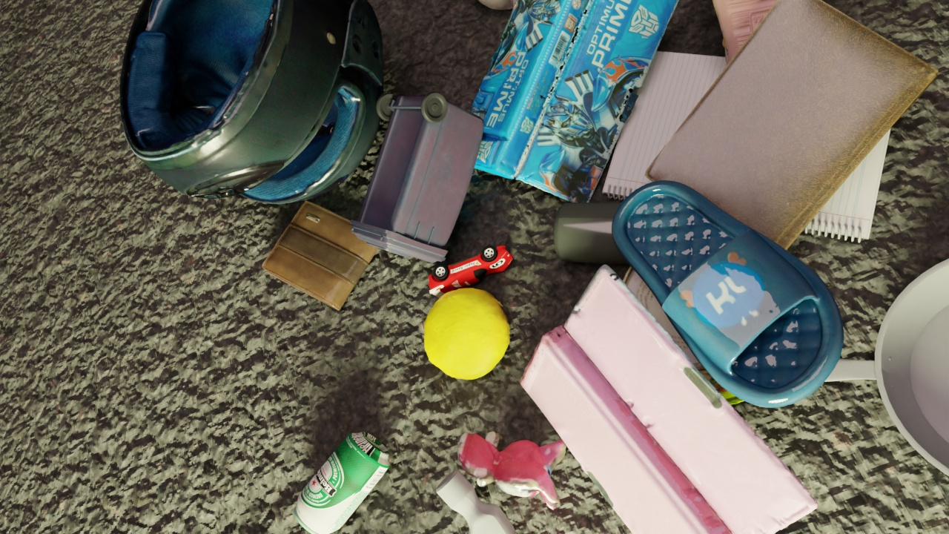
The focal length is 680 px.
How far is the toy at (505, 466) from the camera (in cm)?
63.4
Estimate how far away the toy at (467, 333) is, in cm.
69.1
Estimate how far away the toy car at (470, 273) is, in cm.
71.1
